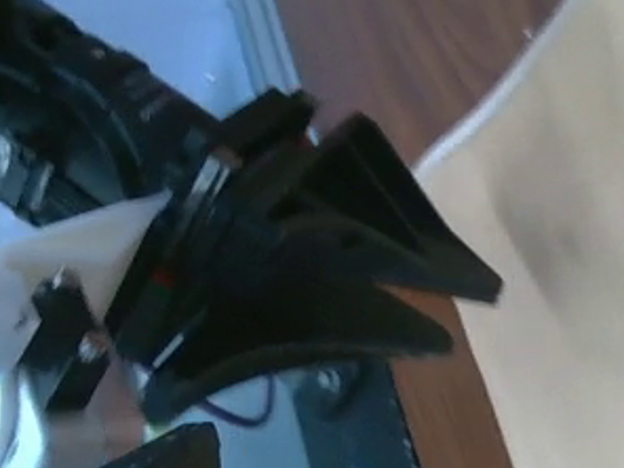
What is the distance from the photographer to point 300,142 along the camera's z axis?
0.920 ft

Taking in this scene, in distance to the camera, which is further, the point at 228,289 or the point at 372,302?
the point at 372,302

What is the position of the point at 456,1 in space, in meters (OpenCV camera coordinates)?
(0.070, -0.112, 0.409)

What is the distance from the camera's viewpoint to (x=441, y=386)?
41.1 centimetres

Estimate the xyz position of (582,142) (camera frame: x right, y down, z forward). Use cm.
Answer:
(10.4, -3.6, 31.5)

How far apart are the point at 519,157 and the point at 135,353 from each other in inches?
7.56

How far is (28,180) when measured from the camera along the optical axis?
24.8cm

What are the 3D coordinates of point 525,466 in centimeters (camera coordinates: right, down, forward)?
(9.1, 10.0, 34.2)

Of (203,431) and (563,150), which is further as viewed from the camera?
(563,150)

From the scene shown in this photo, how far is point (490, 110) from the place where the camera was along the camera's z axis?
376mm

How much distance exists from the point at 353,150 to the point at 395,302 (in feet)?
0.20

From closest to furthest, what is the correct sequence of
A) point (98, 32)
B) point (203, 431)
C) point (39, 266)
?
point (203, 431)
point (39, 266)
point (98, 32)

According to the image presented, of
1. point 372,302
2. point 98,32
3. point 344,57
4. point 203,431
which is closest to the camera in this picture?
point 203,431

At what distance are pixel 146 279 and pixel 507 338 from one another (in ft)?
0.60

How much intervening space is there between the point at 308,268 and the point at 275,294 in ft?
0.12

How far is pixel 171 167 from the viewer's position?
0.23 m

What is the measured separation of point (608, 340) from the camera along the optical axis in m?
0.29

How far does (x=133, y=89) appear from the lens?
0.25 m

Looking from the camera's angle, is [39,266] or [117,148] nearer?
[39,266]

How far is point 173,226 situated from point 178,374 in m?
0.04

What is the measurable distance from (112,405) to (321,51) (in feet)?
1.38

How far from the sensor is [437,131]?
0.42m

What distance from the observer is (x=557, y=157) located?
329 millimetres
